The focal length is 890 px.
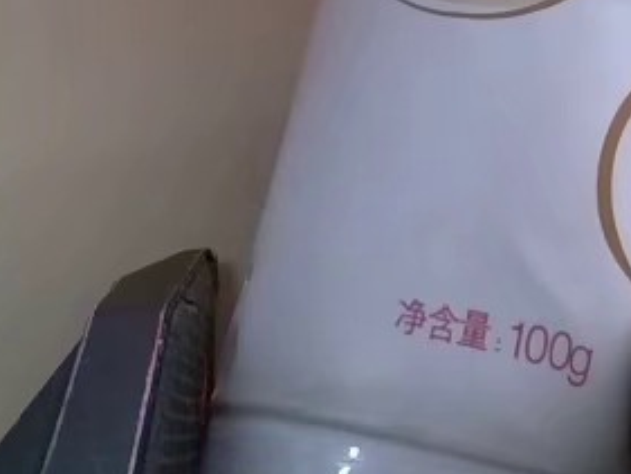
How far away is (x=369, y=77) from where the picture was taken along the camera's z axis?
3.36 inches

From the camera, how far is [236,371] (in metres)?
0.081

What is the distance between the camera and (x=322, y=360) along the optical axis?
0.248ft

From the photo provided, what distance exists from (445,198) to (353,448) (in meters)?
0.023

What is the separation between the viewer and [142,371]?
0.236 feet

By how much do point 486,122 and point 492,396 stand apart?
2.4cm

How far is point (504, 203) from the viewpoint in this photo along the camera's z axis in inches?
3.04

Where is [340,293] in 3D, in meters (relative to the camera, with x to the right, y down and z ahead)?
(0.002, 0.005, 0.077)

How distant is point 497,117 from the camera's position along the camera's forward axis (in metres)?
0.080

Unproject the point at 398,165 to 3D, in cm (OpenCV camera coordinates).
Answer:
(0.7, -0.6, 8.0)

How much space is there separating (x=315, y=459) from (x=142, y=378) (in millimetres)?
15

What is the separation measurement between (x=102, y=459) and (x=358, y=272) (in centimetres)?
2.7

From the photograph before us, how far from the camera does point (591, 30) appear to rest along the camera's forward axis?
0.084 m

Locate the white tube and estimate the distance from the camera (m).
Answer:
(486,158), 0.079 m

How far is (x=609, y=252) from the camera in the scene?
78mm
